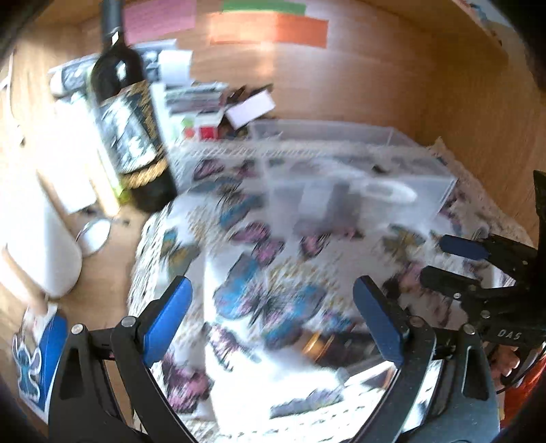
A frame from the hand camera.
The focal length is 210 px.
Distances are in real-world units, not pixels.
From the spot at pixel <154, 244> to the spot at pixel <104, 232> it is 10.6 centimeters.
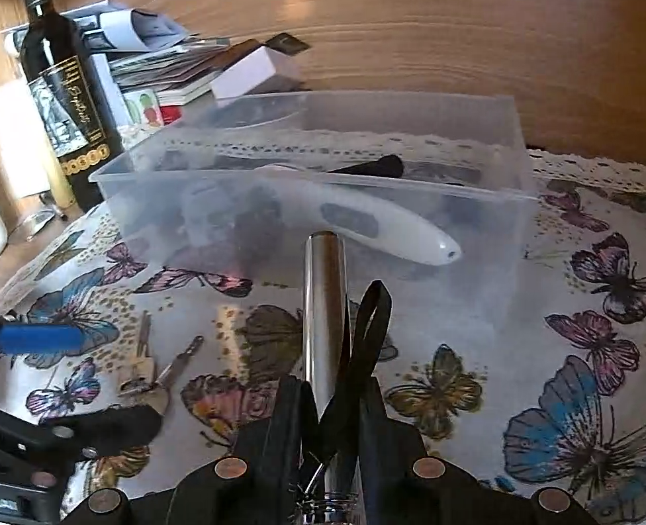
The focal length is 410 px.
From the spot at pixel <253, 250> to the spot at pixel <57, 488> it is 16.1 centimeters.
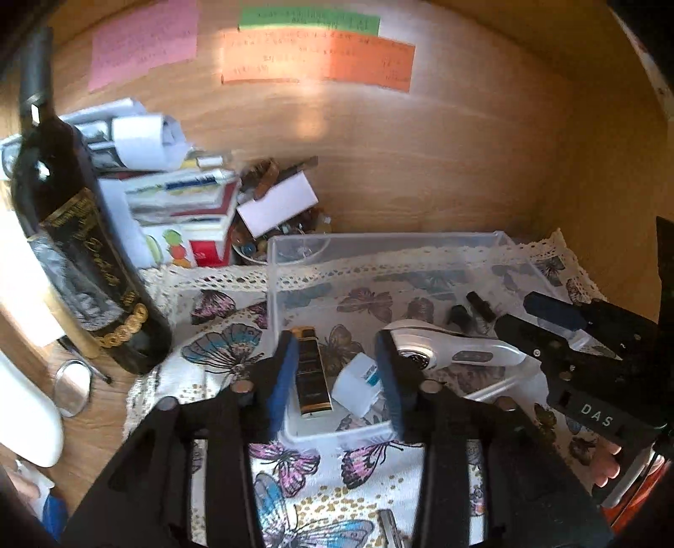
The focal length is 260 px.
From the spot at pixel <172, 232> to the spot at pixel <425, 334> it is 21.6 centimeters.
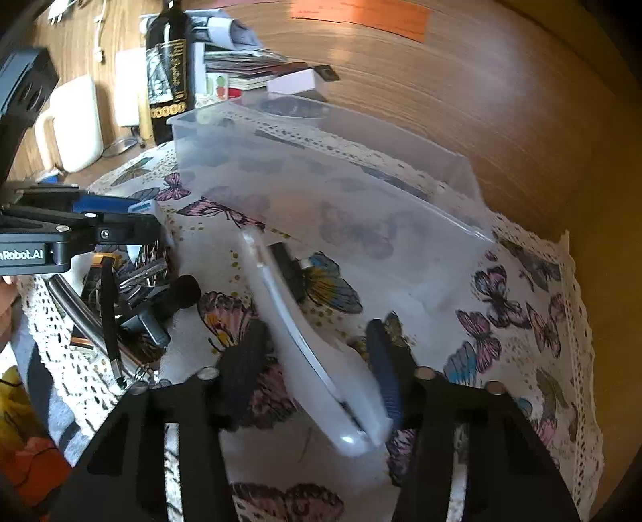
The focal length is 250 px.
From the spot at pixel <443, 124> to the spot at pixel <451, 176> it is 12.1 centimeters.
